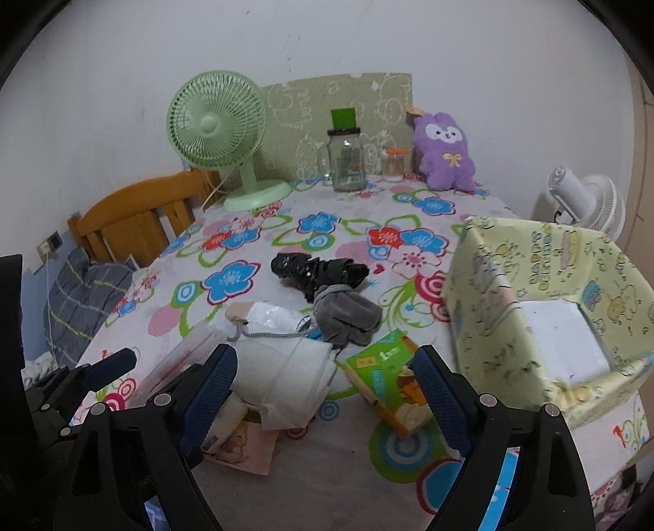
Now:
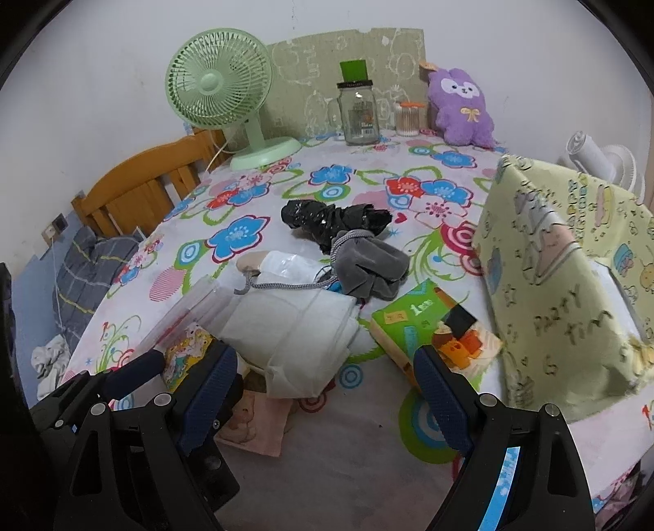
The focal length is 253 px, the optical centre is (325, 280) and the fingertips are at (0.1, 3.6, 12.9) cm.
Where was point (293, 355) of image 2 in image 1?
[283, 393]
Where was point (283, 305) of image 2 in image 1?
[270, 351]
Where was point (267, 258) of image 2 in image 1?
[253, 309]
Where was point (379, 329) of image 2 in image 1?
[352, 371]
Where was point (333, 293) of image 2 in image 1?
[313, 340]
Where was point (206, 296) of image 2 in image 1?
[206, 340]
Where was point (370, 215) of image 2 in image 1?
[349, 270]
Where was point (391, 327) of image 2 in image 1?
[363, 370]
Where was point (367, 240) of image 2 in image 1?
[345, 294]
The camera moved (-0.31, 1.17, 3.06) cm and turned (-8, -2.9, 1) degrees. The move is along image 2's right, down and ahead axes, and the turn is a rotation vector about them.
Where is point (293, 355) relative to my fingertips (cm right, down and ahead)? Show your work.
Match in image 1: (283, 393)
Lens distortion: small
With the camera's turn undone = (283, 393) rotated by (8, 2.9, -1) degrees = (299, 353)
Parallax in x = 299 - 293 = 6 px, too small to triangulate
Estimated depth ≈ 14.1 cm
Right of the camera ≈ -1.8 cm
Down from the camera ≈ 4.4 cm
Offset = (right, down, depth) - fingertips = (-1.8, 4.4, 14.1) - (0.1, 3.6, 12.9) = (-1.9, 0.8, 1.2) cm
Between the fingers? maybe
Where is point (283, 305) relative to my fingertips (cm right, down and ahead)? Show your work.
Match in image 1: (270, 351)
Lens distortion: small
With the camera's turn undone = (270, 351) rotated by (8, 2.9, -1) degrees = (286, 314)
Parallax in y = 314 - 305 = 9 px, too small to triangulate
Estimated depth ≈ 16.9 cm
Right of the camera = (x - centre x) · depth / focal length = (283 - 325) · 16.9 / 253 = -2.8 cm
Down from the camera = (y - centre y) · depth / focal length = (305 - 280) · 16.9 / 253 = 1.7 cm
Offset = (right, down, depth) - fingertips = (-2.8, 1.7, 16.9) - (0.1, 3.6, 12.9) = (-2.9, -1.9, 4.0) cm
Between the fingers? no
